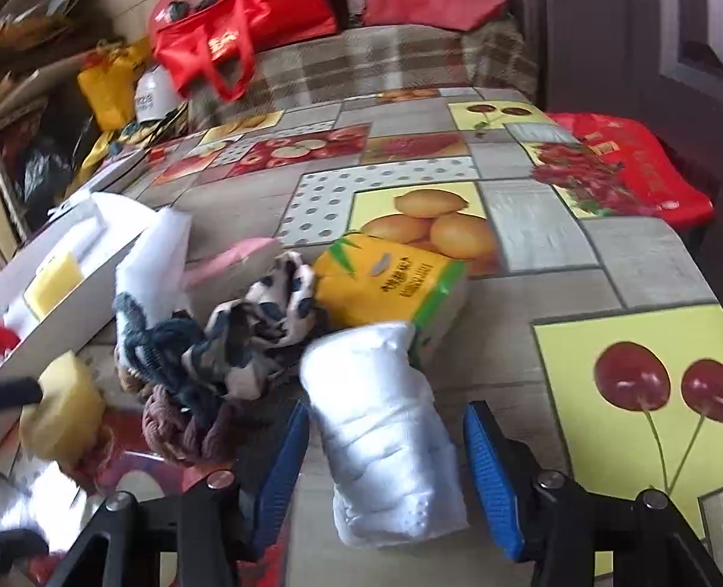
Give the range difference of the red bag located at <629, 163> relative to the white rolled cloth located at <389, 439>. Give it in centimeters. Just the number.
Answer:
35.7
Is it the spot at <297, 548> or the spot at <431, 378> that's closer to the camera?
Answer:
spot at <297, 548>
Could you estimate how far the yellow tissue pack located at <389, 283> is from the camera? Give it in centimeters. Just the number.
Answer:
16.4
